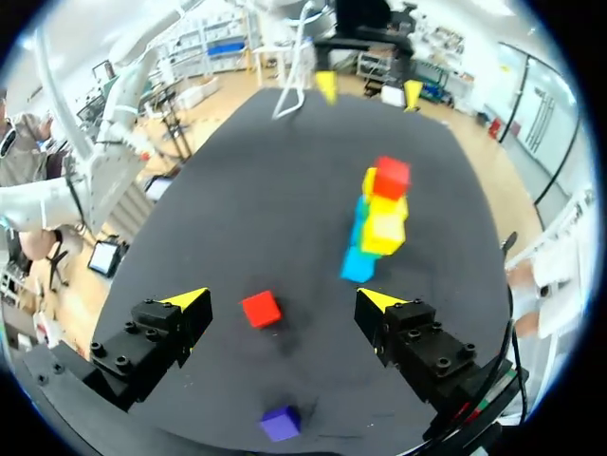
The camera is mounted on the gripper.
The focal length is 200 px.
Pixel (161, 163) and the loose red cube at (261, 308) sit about 195.8 cm from each other.
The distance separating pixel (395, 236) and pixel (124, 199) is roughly 66.9 cm.
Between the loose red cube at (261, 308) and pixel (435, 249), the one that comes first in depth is the loose red cube at (261, 308).
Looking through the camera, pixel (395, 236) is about 16.0 cm away.
